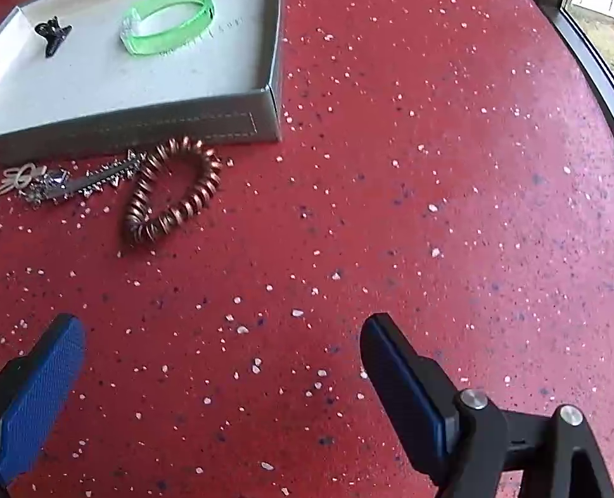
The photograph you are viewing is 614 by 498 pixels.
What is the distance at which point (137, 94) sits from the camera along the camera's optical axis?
0.713ft

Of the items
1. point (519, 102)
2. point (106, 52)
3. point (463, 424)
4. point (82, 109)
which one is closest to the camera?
point (463, 424)

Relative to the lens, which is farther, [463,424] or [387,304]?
[387,304]

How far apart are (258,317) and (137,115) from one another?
116 millimetres

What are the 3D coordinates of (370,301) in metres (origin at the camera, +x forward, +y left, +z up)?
(0.159, -0.026, -0.022)

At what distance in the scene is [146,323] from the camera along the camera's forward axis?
16.1 centimetres

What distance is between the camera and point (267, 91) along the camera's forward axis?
16.2 centimetres

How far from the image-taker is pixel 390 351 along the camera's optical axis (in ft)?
0.323

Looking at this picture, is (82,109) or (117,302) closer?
(117,302)

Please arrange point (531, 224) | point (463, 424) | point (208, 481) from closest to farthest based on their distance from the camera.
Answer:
point (463, 424)
point (208, 481)
point (531, 224)

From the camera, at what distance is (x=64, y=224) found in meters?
0.186

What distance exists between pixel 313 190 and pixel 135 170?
9.7cm

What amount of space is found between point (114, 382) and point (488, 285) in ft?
0.551

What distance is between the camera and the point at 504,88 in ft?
0.646

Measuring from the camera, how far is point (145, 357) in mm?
155

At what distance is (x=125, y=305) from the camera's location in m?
0.165

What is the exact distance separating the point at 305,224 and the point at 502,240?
92 mm

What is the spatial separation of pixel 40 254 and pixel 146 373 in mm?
98

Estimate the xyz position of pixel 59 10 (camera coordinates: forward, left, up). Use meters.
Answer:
(0.285, 0.243, 0.248)

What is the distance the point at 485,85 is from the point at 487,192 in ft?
0.243

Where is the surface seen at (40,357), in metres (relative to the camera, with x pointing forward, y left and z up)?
(0.076, 0.062, -0.028)

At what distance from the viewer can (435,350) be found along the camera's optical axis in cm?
14.8

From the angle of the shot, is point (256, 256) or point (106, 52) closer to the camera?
point (256, 256)
